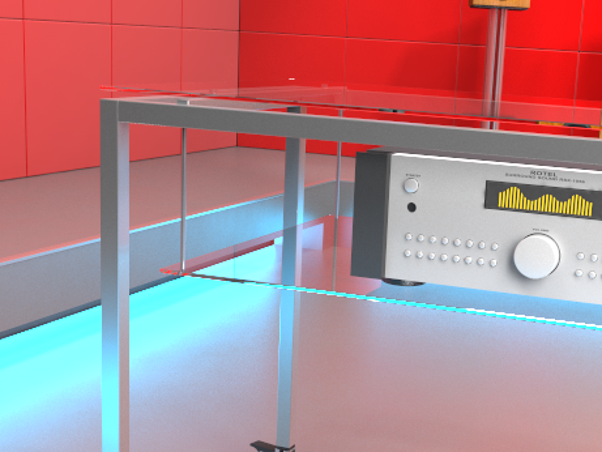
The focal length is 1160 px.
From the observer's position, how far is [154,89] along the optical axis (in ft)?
4.52

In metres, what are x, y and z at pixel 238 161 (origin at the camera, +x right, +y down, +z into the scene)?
(-0.24, -0.25, 4.69)

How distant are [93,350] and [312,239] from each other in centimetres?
129

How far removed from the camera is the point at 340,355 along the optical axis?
9.27 ft

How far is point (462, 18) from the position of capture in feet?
15.7

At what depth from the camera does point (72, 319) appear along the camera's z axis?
10.1ft

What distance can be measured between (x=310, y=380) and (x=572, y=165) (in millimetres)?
1424

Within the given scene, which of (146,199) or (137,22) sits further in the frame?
(137,22)

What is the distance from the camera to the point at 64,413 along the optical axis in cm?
234

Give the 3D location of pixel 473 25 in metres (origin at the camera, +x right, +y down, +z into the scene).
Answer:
(0.71, -0.82, 4.77)

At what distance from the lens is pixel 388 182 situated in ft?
4.29

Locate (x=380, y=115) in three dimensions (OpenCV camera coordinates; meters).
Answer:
(0.34, -0.47, 4.98)

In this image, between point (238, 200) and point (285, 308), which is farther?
point (238, 200)

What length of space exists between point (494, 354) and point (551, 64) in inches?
82.2

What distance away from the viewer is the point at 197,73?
4896 mm

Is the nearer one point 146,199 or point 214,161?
point 146,199

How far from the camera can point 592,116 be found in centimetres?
130

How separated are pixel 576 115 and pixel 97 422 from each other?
1316 millimetres

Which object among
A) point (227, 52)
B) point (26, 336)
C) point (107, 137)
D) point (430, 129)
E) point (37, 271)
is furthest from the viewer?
point (227, 52)

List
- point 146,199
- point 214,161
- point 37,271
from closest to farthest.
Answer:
point 37,271 → point 146,199 → point 214,161

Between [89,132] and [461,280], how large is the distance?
3.10 metres

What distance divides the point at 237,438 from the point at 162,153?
8.53 ft

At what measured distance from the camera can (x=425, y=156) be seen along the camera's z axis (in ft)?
4.29
